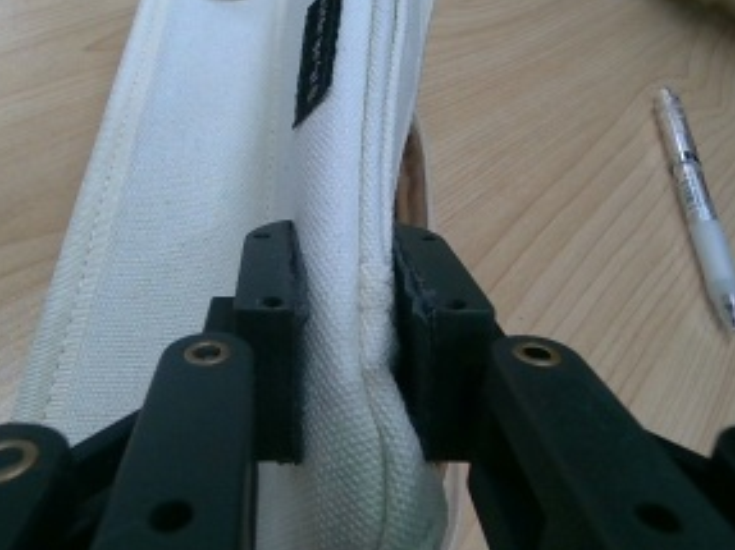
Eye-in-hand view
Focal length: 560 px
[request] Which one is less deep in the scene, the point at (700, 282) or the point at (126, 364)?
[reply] the point at (126, 364)
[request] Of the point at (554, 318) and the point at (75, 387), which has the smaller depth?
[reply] the point at (75, 387)
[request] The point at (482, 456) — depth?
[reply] 80 mm
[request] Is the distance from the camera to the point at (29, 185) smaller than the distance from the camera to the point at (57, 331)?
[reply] no
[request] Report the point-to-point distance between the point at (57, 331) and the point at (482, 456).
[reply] 118 mm
